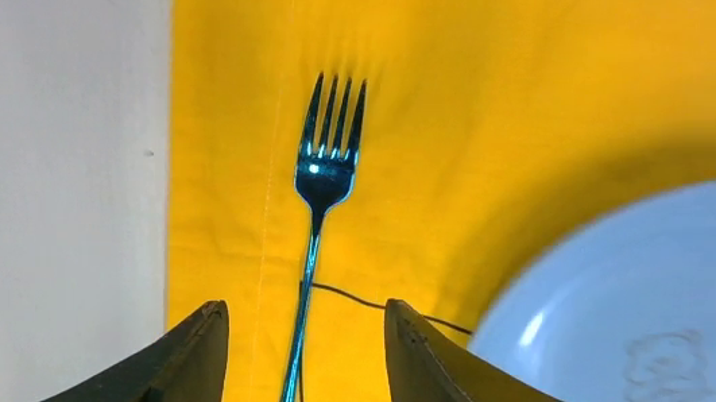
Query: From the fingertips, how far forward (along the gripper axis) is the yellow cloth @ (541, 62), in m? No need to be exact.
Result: 0.10 m more.
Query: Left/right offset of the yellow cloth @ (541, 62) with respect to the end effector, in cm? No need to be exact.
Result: About 9 cm to the right, I think.
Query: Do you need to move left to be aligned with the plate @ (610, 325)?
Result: No.
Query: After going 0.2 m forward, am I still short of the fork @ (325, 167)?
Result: No.
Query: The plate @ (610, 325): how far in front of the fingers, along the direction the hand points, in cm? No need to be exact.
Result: Around 4 cm forward.
